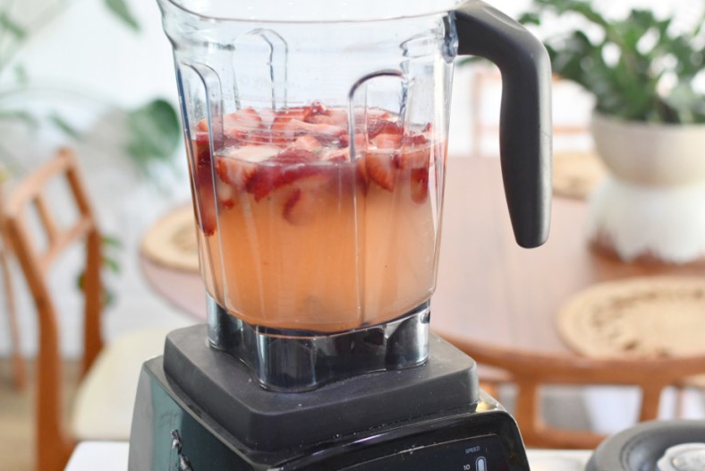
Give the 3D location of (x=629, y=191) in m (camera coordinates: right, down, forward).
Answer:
(0.49, -0.08, 1.80)

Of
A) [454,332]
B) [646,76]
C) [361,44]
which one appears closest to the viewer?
[361,44]

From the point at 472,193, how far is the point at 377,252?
1.50 metres

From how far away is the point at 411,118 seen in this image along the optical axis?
2.31 feet

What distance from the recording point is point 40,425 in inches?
74.6

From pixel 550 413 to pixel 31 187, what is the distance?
1535mm

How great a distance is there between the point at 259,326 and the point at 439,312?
0.91 metres

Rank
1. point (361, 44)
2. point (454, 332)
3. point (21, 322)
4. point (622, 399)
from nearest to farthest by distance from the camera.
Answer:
1. point (361, 44)
2. point (454, 332)
3. point (622, 399)
4. point (21, 322)

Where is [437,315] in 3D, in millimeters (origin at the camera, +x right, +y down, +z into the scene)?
(132, 125, 1583)

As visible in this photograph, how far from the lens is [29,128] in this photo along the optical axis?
300 centimetres

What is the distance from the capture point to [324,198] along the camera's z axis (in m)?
0.67

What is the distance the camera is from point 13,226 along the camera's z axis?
176 cm

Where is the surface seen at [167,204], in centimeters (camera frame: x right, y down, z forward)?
(-57, -9, 310)

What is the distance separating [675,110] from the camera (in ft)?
5.86

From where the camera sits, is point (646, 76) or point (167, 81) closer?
point (646, 76)

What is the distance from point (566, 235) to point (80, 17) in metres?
1.71

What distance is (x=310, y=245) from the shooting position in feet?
2.24

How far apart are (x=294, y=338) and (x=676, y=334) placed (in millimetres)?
1005

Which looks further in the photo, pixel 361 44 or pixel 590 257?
pixel 590 257

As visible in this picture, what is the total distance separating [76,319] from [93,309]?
112 centimetres

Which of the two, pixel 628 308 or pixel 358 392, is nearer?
pixel 358 392

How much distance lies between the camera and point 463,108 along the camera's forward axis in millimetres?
3092

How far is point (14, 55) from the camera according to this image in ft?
9.85
